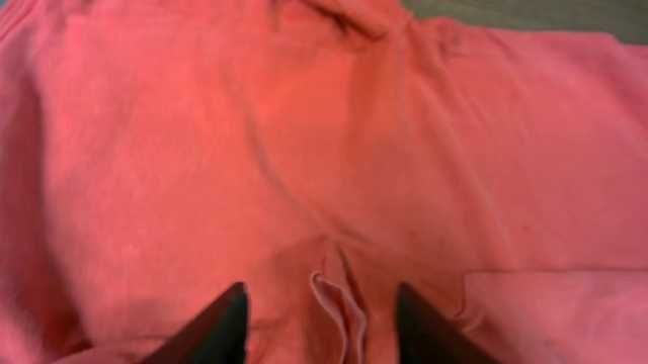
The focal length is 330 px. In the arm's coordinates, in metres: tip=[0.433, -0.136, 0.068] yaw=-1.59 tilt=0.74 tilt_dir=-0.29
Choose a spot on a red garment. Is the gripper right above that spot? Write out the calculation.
Red garment: at (338, 148)
Going straight down, the gripper lands at: (286, 284)
Gap right in the image ≈ 0.028 m
Gap up in the image ≈ 0.078 m
Image right, in the arm's axes = (cos(yaw), sin(yaw)) = (cos(-1.59), sin(-1.59)) = (-0.019, -1.000)
Image up, in the arm's axes = (-sin(yaw), cos(yaw)) = (1.000, -0.019)
Move = gap right × image right + gap up × image up = 0.028 × (-0.019, -1.000) + 0.078 × (1.000, -0.019) = (0.077, -0.029) m
Target = tip + move = (0.433, -0.136) + (0.077, -0.029) = (0.510, -0.165) m
Distance to move = √(0.077² + (-0.029)²) = 0.082 m
Lined up (within 0.02 m)? 0.082 ≥ 0.02, so no
